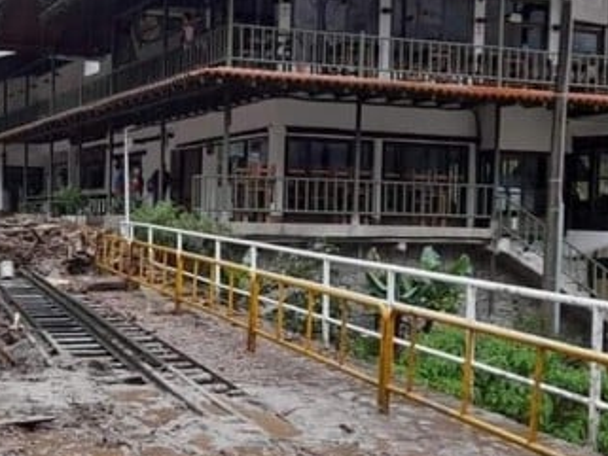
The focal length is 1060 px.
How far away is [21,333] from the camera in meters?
12.0

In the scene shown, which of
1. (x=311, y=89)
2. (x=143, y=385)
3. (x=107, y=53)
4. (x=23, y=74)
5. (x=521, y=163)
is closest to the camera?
(x=143, y=385)

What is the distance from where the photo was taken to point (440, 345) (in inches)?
558

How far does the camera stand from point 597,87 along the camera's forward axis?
22950mm

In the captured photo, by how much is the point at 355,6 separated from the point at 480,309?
697 centimetres

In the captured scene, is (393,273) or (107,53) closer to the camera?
(393,273)

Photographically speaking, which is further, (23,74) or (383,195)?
(23,74)

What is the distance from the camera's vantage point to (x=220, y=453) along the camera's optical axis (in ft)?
21.9

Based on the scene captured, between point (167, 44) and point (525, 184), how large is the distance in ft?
29.3

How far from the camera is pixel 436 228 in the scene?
72.6 ft

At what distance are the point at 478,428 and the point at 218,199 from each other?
15.1 m

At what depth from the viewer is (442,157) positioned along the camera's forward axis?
2404cm

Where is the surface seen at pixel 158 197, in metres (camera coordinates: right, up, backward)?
(-3.87, 0.80, -28.03)

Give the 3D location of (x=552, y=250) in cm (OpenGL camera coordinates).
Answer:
(447, -41, -1922)

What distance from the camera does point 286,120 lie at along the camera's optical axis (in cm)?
2208

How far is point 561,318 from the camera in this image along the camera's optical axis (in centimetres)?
2226

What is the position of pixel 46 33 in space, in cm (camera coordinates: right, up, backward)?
(-758, 574, -3091)

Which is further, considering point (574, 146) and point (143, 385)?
point (574, 146)

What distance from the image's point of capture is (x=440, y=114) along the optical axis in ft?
78.1

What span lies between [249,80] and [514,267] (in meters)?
7.77

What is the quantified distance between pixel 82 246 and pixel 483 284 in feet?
41.1

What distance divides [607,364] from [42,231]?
15.8 metres

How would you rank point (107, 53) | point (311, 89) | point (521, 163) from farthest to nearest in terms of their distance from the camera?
point (107, 53) > point (521, 163) > point (311, 89)
